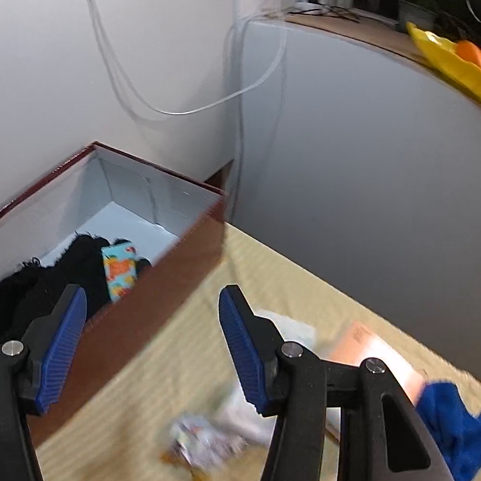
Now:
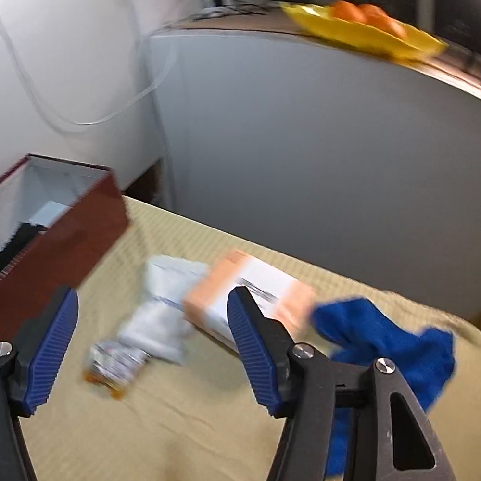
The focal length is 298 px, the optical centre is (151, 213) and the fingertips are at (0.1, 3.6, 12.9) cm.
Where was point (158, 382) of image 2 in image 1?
[252, 470]
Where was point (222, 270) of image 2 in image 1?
[347, 350]
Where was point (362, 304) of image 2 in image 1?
[451, 390]
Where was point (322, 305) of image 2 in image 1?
[423, 391]
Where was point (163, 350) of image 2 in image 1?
[264, 437]
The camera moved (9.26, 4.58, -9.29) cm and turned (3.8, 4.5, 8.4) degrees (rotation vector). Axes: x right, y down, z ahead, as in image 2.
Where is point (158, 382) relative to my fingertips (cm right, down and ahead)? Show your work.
In image 1: (252, 470)
Lens distortion: too large to triangulate
Depth by eye: about 25.6 cm
Right of the camera: about 0.7 cm
Down from the camera: about 16.4 cm
Offset = (right, down, depth) - fingertips = (0.7, 16.4, 25.6) - (0.1, 3.6, 12.9) = (0.6, 12.8, 12.7) cm
Is that point where the fingertips would close? no
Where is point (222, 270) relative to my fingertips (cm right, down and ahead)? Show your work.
In image 1: (347, 350)
Lens distortion: too large to triangulate
Depth by eye: about 28.4 cm
Right of the camera: about 7.0 cm
Down from the camera: about 5.6 cm
Offset = (right, down, depth) - fingertips = (7.0, 5.6, 28.4) - (0.1, 3.6, 12.9) = (6.9, 2.0, 15.5) cm
Is that point where the fingertips would close? no
